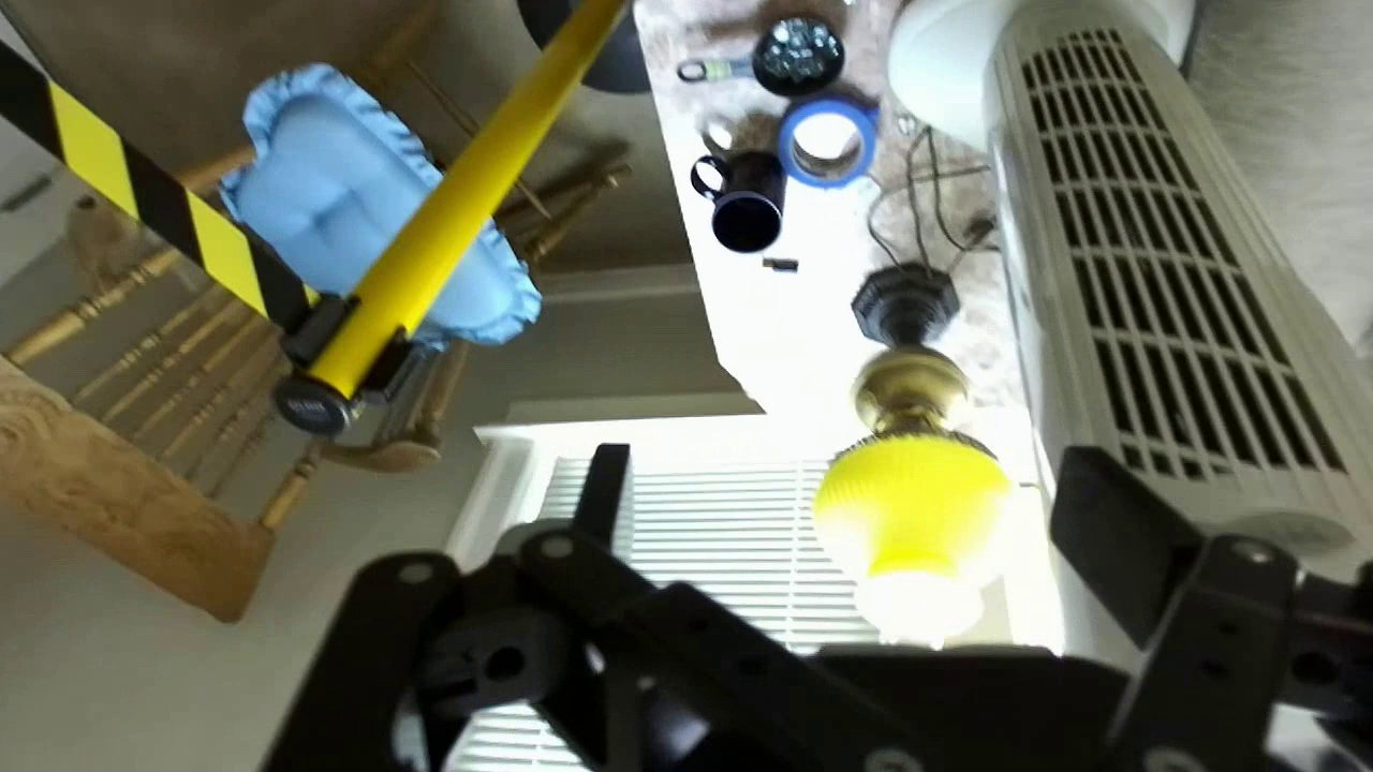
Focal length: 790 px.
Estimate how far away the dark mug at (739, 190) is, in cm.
86.4
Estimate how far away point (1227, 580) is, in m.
0.109
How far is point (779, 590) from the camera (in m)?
1.134
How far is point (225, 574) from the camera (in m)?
1.241
